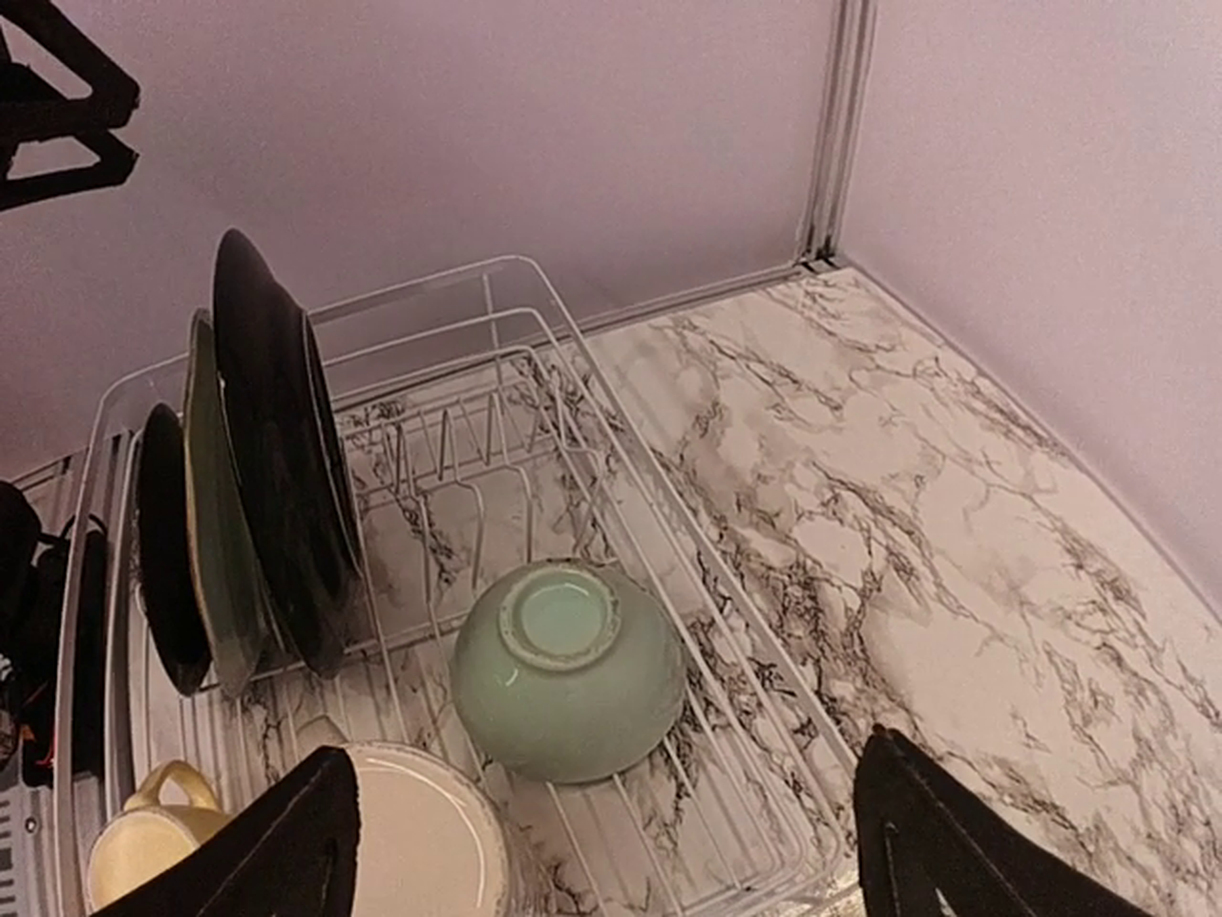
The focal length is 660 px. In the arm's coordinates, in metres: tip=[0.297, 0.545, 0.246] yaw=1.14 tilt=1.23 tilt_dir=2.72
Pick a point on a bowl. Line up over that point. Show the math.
Bowl: at (568, 669)
Where the gripper would land: (607, 911)
Error right in the image ≈ -0.015 m
Error up in the image ≈ 0.092 m
Image right, in the arm's axes = (cos(yaw), sin(yaw)) = (cos(1.14), sin(1.14)) = (0.418, 0.909)
Image up, in the arm's axes = (-sin(yaw), cos(yaw)) = (-0.909, 0.418)
Move = error right × image right + error up × image up = -0.015 × (0.418, 0.909) + 0.092 × (-0.909, 0.418) = (-0.090, 0.025) m
Target = tip + move = (0.297, 0.545) + (-0.090, 0.025) = (0.207, 0.570) m
Length of the move = √((-0.090)² + 0.025²) = 0.093 m
Lined up already (within 0.02 m)? 0.093 ≥ 0.02, so no
